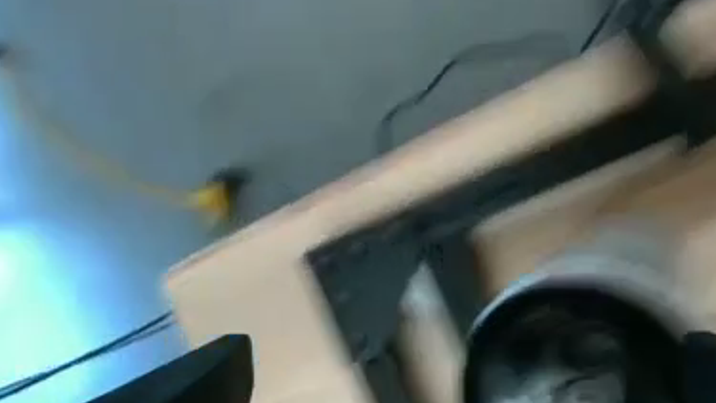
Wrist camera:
Query: closer to camera: pixel (x=443, y=83) or pixel (x=71, y=29)?
Result: pixel (x=443, y=83)
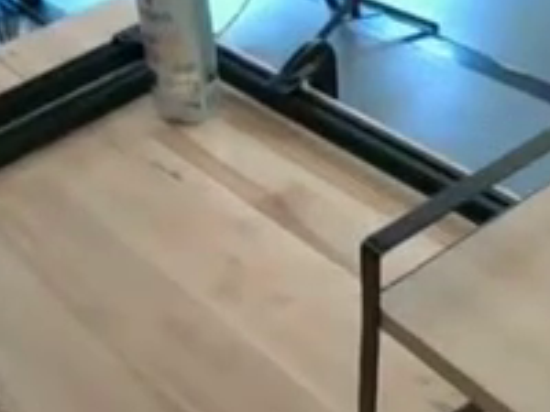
Query: closer to camera: pixel (x=114, y=218) or pixel (x=389, y=410)?
Result: pixel (x=389, y=410)
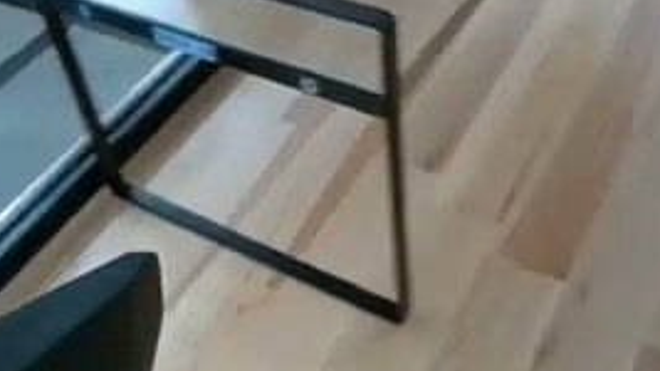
Query: closer to camera: pixel (x=16, y=6) or pixel (x=1, y=231)?
Result: pixel (x=1, y=231)
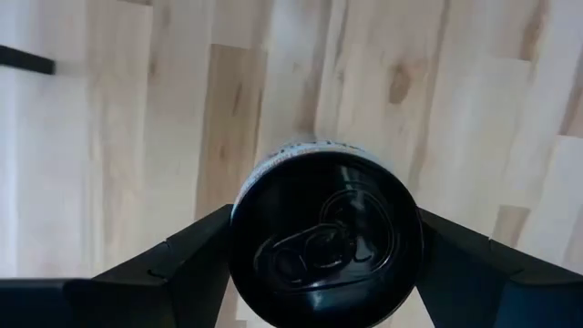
Query: closer to camera: pixel (x=511, y=67) or pixel (x=370, y=292)?
Result: pixel (x=370, y=292)
